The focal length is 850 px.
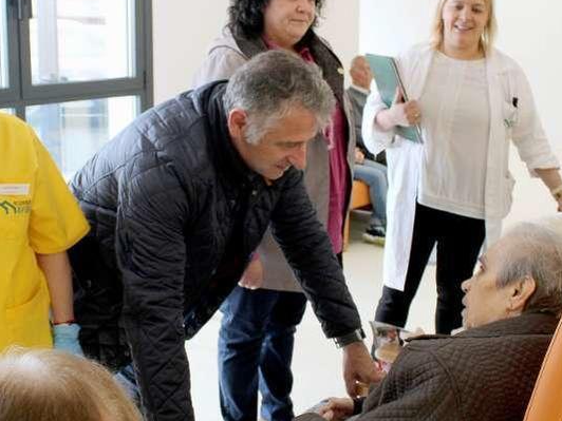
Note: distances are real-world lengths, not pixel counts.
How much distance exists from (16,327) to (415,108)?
5.15 ft

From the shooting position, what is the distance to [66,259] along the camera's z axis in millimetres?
1721

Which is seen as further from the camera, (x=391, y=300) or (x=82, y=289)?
(x=391, y=300)

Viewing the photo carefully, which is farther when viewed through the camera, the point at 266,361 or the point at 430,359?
the point at 266,361

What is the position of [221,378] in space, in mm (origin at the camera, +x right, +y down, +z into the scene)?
(-169, 475, 2408)

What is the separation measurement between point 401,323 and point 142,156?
5.35 ft

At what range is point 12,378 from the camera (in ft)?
2.56

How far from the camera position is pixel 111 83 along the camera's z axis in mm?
4043

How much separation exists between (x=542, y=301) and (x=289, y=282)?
37.8 inches

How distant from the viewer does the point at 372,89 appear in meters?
3.03

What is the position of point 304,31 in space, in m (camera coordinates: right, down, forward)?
(0.07, -0.51, 2.39)

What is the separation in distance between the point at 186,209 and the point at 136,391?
44 centimetres

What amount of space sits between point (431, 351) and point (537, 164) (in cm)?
179

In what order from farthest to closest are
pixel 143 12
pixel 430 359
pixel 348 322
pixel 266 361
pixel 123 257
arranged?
1. pixel 143 12
2. pixel 266 361
3. pixel 348 322
4. pixel 123 257
5. pixel 430 359

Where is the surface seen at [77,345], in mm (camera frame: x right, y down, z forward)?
(-410, 272, 1713)

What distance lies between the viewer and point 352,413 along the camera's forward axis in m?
1.82

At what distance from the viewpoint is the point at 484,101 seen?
2762mm

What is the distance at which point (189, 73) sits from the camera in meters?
4.35

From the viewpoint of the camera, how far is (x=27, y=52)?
361 cm

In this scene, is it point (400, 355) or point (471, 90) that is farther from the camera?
point (471, 90)

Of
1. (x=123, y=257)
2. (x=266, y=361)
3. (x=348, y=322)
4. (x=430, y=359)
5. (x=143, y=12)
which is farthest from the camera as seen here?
(x=143, y=12)

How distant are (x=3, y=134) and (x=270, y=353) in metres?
1.16

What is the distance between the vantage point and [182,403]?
151cm
